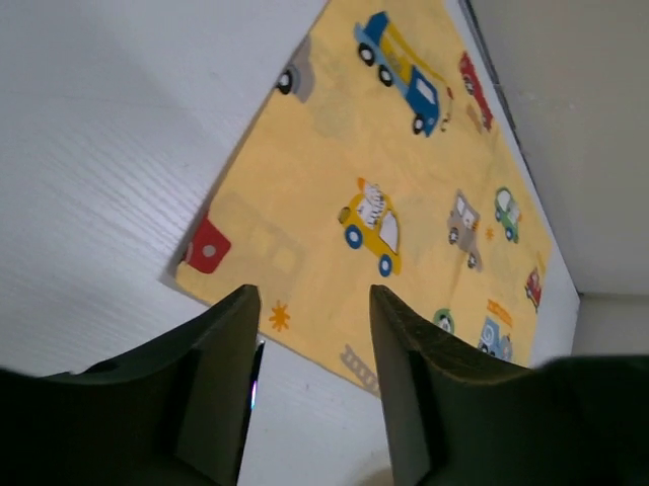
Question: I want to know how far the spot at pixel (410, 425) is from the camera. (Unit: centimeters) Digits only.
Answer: 8

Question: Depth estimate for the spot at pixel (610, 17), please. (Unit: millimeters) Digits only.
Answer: 417

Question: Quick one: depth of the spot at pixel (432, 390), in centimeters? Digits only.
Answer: 6

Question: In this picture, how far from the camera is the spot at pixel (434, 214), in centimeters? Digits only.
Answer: 38

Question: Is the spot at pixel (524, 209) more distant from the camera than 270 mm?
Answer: yes

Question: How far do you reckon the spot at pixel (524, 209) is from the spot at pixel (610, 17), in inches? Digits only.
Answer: 10

